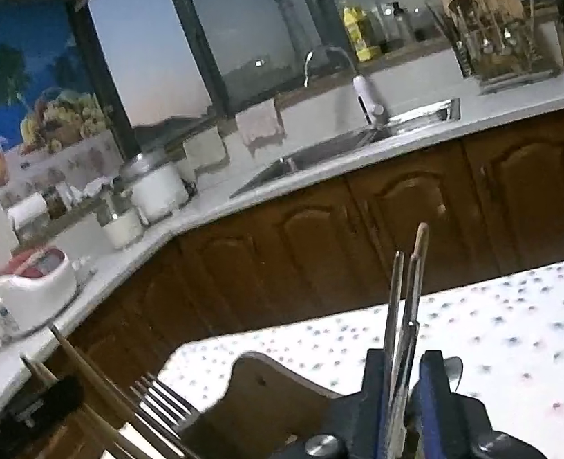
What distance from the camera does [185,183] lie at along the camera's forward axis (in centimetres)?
210.1

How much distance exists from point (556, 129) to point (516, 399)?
36.87 inches

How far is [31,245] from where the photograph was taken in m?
1.587

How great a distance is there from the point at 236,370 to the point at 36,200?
184.8 centimetres

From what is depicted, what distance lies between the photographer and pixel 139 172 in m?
1.812

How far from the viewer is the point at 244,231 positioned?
57.32 inches

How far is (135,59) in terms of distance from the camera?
2.187 m

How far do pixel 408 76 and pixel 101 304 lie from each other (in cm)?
135.9

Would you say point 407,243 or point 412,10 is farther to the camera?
point 412,10

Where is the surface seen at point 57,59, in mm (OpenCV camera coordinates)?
(-1327, -933, 2027)

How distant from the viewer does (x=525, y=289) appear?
0.411m

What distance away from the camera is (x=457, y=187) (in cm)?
112.1

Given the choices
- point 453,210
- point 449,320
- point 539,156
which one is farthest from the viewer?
point 453,210

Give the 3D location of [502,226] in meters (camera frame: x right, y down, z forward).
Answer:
(0.633, -0.012, 1.113)

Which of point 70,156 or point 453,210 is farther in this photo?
point 70,156

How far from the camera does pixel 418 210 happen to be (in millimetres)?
1195

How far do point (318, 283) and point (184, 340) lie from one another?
0.539 metres

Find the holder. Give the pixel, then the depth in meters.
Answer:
(260, 399), 0.207 meters
